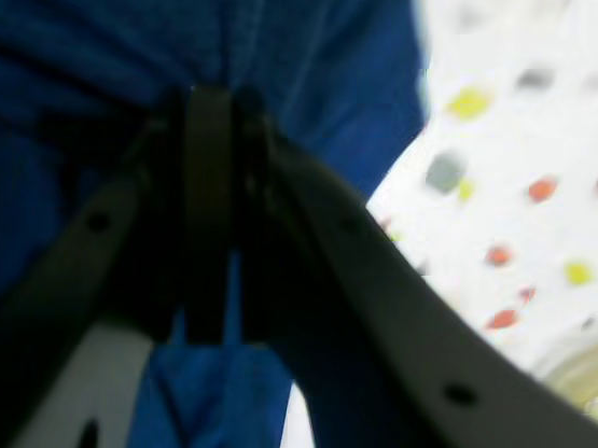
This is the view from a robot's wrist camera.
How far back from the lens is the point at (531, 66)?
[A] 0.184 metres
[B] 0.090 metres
A
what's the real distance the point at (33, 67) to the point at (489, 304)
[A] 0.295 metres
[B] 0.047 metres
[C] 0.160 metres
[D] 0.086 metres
C
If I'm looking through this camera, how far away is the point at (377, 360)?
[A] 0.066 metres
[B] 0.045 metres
A
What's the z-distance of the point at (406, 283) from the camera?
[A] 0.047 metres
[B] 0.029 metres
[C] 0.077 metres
C
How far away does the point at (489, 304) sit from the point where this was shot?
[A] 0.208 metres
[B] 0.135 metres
A
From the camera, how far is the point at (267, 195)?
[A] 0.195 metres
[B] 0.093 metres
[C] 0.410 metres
B
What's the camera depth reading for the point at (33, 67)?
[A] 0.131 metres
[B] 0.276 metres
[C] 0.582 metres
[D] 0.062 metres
A
